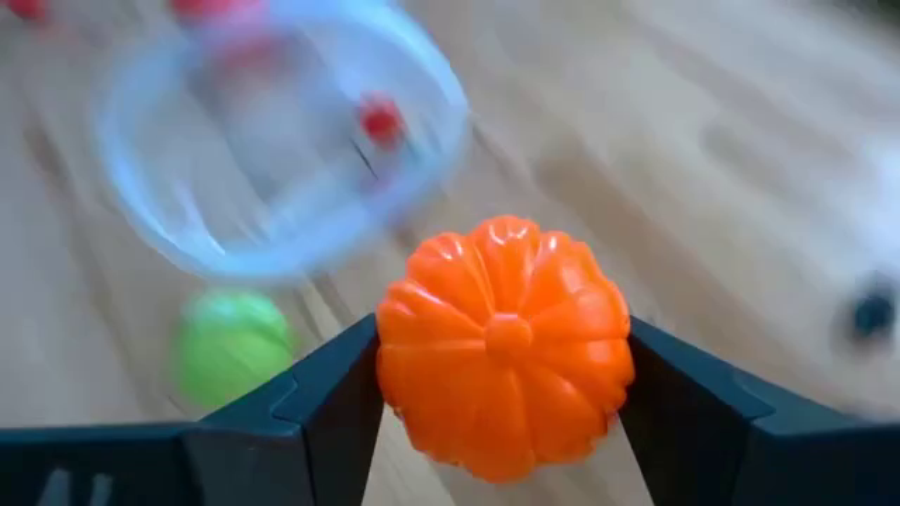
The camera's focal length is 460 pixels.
* **the orange ribbed toy pumpkin at pixel x=502, y=349 z-depth:** 8.1 cm
